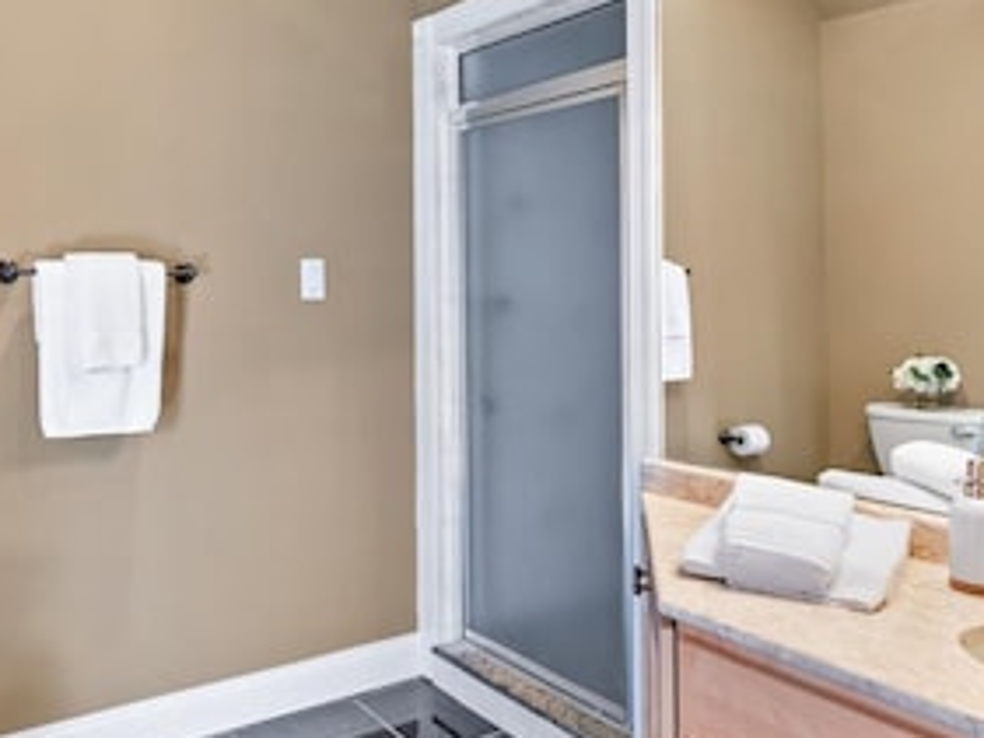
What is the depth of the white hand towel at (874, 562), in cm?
138.1
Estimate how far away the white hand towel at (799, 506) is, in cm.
150.5
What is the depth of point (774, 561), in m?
1.35
